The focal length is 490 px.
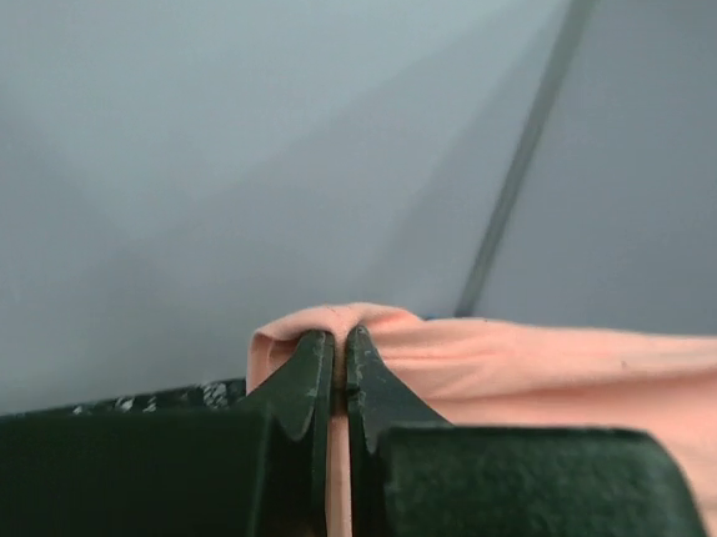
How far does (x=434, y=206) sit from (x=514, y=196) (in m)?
0.209

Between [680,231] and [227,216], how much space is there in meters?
0.781

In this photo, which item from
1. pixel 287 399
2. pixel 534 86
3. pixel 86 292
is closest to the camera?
pixel 287 399

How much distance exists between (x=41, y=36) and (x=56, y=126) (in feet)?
0.355

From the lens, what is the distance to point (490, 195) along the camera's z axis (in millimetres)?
1142

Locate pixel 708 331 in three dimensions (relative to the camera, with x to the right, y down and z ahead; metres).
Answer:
(0.587, 0.106, 0.816)

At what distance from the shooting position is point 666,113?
33.84 inches

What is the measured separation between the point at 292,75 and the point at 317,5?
105 mm

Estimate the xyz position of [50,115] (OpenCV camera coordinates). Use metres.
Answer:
(-0.397, -0.198, 0.616)

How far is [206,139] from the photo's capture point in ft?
2.417

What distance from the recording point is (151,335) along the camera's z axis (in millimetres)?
866

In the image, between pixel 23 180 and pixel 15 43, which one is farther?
pixel 23 180

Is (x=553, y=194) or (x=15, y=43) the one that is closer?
(x=15, y=43)

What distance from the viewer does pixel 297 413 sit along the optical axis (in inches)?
3.09

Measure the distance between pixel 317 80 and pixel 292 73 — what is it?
0.046 metres

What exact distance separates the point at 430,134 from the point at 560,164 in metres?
0.297

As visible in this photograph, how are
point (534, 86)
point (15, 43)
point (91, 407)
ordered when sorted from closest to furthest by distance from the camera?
point (15, 43)
point (91, 407)
point (534, 86)

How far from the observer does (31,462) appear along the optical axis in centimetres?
3.1

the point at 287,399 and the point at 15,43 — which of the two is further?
the point at 15,43

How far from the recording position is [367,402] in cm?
8.5

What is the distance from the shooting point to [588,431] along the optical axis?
0.033 meters

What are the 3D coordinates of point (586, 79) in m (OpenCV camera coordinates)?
(0.454, -0.377, 0.974)

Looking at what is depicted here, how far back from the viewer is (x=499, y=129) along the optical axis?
41.23 inches
